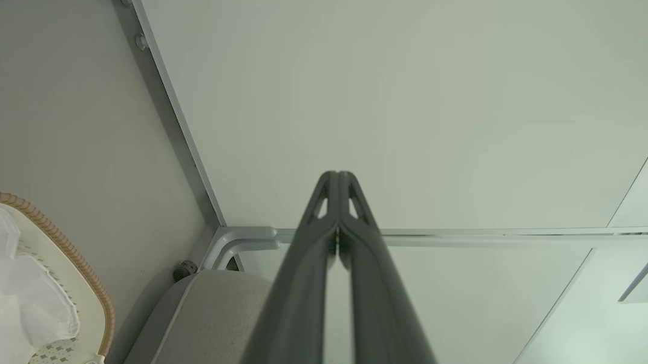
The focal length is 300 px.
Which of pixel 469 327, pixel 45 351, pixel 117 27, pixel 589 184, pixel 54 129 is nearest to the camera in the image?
pixel 45 351

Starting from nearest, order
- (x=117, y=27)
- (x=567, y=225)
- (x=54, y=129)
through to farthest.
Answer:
1. (x=54, y=129)
2. (x=117, y=27)
3. (x=567, y=225)

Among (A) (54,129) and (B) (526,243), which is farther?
(B) (526,243)

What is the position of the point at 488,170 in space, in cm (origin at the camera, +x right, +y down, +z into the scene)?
(40.6, -2.8, 71.5)

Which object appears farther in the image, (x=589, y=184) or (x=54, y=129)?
(x=589, y=184)

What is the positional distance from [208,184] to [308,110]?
1.230 feet

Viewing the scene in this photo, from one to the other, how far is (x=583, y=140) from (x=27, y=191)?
1059 mm

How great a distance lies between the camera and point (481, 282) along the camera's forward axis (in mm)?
1007

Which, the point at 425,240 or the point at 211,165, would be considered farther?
the point at 425,240

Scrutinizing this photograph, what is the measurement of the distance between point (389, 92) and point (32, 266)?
0.641m

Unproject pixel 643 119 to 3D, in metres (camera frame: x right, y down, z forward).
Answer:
(0.683, -0.132, 0.580)

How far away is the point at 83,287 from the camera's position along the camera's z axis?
0.402 meters

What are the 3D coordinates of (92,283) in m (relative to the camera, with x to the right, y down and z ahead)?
(-0.311, 0.137, 0.399)

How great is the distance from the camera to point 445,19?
0.514 meters

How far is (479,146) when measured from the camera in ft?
2.205

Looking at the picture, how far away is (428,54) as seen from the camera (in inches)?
21.90

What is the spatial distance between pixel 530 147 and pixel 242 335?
2.435 ft

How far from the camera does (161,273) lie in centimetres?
75.8

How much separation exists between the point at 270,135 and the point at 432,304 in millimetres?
883

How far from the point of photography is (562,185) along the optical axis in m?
0.712

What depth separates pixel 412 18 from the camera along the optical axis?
0.519 metres

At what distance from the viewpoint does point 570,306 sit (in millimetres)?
1048

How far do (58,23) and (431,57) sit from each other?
668 mm
